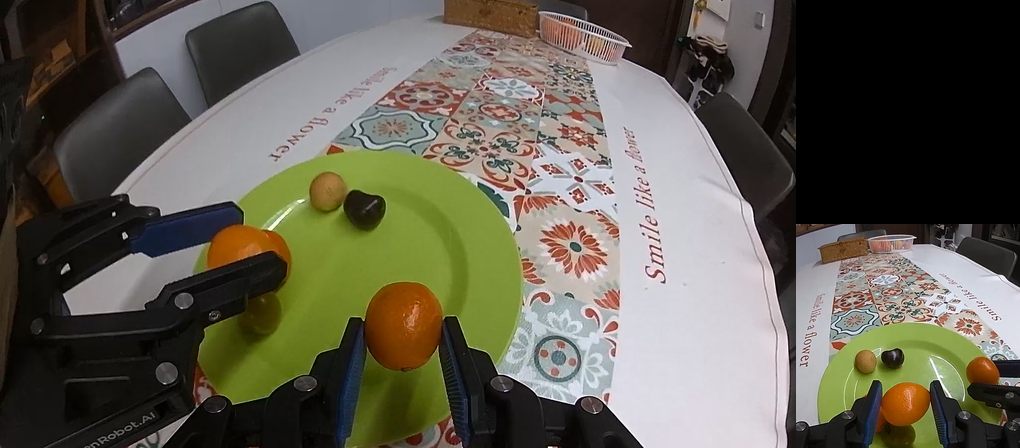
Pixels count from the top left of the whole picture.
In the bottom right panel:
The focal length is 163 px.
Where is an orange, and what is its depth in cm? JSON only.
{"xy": [905, 403], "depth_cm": 10.5}
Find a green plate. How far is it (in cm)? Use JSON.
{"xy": [921, 343], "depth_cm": 23.7}
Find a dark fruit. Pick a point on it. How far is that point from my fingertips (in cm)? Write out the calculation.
Where the fingertips would meet: at (905, 385), depth ≈ 13.1 cm
Dark fruit: at (892, 358), depth ≈ 20.1 cm
Forward = object depth − fingertip depth = 20.1 − 13.1 = 7.0 cm
Right of the fingertips ≈ -1.6 cm
Down from the fingertips ≈ -1.6 cm
Total distance = √(forward² + right² + down²) = √(7.0² + (-1.6)² + (-1.6)²) = 7.4 cm
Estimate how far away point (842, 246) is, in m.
0.678
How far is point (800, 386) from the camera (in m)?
0.196
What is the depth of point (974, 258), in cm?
64.5
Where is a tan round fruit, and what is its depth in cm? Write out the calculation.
Position in the image: (865, 361)
Opposite edges: (865, 349), (865, 374)
Apparent span = 374 − 349 = 25 px
Real span ≈ 3.0 cm
Distance = focal length × real span / apparent span = 163 × 3.0 / 25 = 19.6 cm
